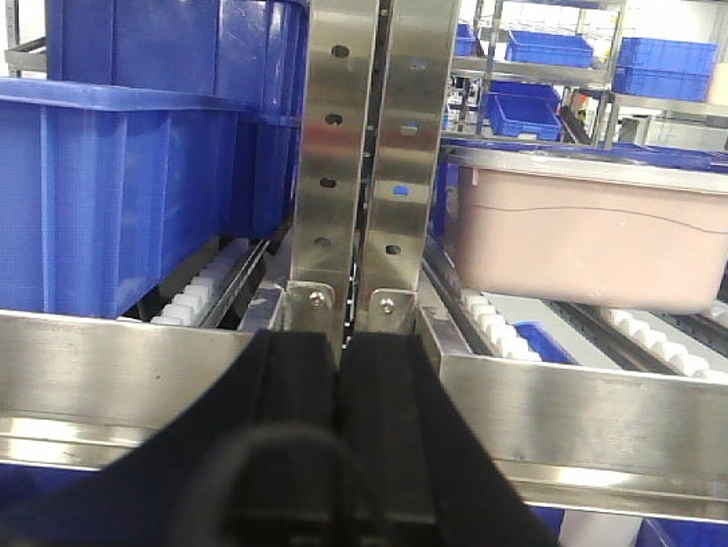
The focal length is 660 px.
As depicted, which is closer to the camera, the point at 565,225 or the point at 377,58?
the point at 377,58

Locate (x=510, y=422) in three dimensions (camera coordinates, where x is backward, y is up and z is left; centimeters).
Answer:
(-43.6, -9.6, -9.3)

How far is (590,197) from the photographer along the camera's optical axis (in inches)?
26.13

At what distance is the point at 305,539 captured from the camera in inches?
2.83

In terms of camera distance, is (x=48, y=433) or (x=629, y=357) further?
(x=629, y=357)

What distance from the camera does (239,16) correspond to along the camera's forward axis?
2.786 feet

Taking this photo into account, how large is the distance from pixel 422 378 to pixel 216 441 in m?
0.034

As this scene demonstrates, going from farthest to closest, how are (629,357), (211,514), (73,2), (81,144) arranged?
(73,2) → (629,357) → (81,144) → (211,514)

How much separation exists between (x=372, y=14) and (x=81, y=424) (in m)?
0.334

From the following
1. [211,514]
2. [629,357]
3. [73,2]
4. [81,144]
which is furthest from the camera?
[73,2]

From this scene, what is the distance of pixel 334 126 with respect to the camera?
1.580 ft

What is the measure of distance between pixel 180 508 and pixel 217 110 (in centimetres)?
66.2

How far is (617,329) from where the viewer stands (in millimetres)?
686

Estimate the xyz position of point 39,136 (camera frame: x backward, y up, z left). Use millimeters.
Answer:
(-385, 83, 196)

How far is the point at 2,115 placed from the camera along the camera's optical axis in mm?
377

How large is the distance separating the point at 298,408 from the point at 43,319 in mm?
358

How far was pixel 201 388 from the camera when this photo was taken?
16.32 inches

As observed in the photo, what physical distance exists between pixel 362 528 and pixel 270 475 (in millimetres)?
12

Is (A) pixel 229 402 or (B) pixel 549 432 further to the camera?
(B) pixel 549 432

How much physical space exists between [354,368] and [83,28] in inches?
35.74

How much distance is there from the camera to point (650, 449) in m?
0.446

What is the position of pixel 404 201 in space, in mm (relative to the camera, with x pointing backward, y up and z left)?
(-513, 56, -31)

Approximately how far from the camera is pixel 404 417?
0.291 ft
